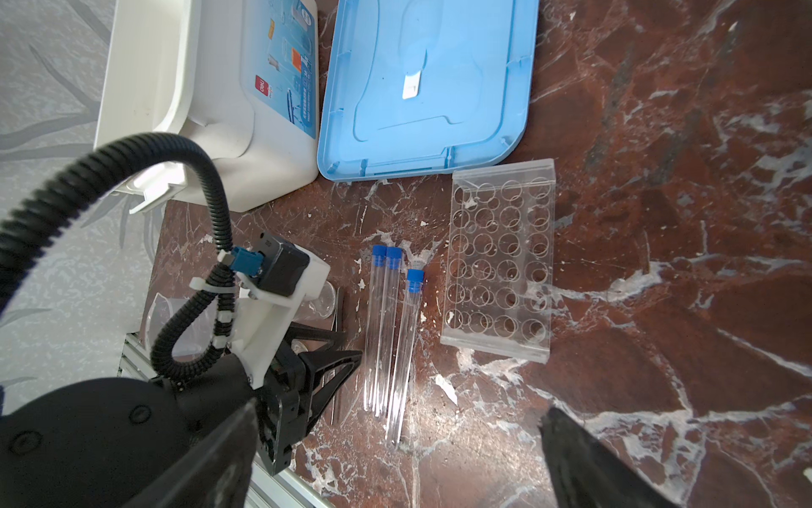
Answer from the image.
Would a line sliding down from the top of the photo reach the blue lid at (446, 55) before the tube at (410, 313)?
Yes
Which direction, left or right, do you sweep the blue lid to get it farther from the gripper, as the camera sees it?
Right
